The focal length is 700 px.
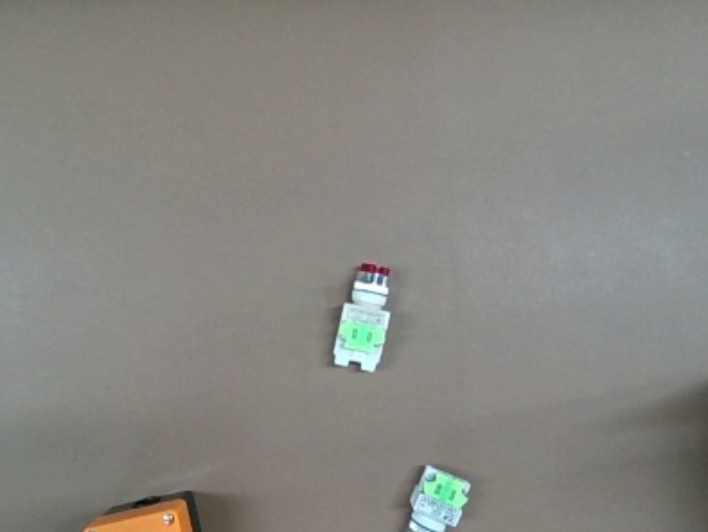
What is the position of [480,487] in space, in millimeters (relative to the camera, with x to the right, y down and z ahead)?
(104, 182, 560)

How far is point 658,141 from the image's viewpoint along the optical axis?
59.1 cm

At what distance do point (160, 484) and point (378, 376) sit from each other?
0.20 meters

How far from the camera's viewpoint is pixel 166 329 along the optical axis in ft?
1.83

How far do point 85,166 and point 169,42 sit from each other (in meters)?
0.12

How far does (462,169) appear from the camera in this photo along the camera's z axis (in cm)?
58.1

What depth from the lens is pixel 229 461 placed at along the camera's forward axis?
55.2 cm

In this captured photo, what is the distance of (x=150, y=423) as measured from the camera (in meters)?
0.55

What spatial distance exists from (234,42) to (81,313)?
253mm

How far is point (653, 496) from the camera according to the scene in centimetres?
56.7

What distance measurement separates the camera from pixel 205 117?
1.883 feet

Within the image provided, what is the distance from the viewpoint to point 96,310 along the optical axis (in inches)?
21.93

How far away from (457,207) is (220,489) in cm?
30.1

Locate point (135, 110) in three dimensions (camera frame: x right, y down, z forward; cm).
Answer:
(-17.8, -12.5, 57.2)

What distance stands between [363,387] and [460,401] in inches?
3.16

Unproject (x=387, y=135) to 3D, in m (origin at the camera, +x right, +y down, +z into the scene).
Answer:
(0.026, -0.105, 0.580)

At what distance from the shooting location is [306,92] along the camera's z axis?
580 mm

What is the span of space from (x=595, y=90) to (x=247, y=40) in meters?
0.29
